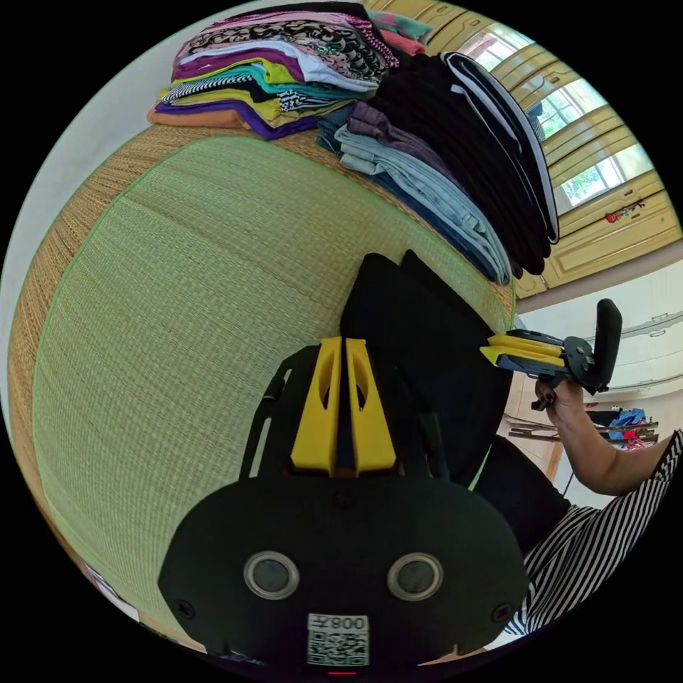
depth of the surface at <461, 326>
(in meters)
About 0.302 meters.
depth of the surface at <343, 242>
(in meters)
About 0.267 meters.
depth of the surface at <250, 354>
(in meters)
About 0.211 meters.
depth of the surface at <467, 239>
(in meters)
About 0.325 meters.
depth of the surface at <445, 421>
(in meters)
About 0.262 meters.
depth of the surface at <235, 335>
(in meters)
About 0.207 meters.
